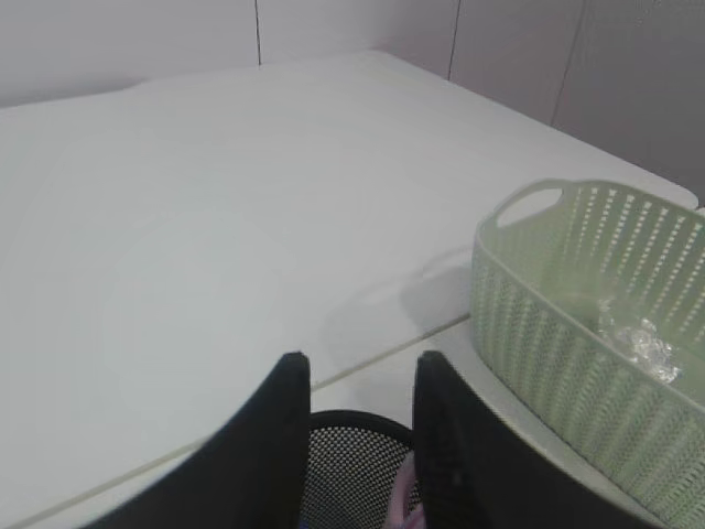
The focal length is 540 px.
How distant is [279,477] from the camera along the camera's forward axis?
0.081m

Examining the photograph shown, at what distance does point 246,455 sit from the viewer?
0.078 metres

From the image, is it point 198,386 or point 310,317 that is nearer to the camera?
point 198,386

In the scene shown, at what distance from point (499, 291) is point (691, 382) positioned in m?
0.157

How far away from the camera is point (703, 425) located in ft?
0.753

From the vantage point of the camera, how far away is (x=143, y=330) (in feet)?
1.247

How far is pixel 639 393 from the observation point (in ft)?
0.818

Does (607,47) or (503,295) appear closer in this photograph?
(503,295)

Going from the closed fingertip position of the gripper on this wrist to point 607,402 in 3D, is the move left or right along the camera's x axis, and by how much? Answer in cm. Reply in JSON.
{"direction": "right", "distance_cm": 12.3}

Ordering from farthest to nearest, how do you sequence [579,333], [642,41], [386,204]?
[642,41], [386,204], [579,333]

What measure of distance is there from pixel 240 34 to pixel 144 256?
0.503 metres

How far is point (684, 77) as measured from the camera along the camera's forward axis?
41.58 inches

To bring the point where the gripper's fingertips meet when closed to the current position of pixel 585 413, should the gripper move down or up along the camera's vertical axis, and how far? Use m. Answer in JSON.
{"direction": "down", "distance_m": 0.057}

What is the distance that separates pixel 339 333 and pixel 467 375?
9.2 centimetres

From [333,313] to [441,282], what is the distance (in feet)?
0.312

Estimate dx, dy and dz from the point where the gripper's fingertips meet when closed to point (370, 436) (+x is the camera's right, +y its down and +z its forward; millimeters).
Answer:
(5, 45, 100)

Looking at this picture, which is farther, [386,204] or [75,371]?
[386,204]

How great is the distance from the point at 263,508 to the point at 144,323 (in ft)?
1.134

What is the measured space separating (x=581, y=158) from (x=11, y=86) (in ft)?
2.349

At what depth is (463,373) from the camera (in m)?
0.362

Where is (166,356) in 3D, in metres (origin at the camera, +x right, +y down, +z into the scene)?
(-0.123, 0.073, 0.360)

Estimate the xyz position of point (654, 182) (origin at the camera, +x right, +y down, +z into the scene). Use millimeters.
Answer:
(328, -69, 595)

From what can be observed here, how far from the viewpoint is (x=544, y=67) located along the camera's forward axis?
48.38 inches

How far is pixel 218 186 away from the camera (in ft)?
1.786

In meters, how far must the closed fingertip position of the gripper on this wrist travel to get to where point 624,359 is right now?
0.178

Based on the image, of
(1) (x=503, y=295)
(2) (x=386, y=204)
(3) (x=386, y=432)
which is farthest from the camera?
(2) (x=386, y=204)

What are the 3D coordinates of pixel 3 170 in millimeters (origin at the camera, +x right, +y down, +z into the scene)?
(-354, -77, 555)
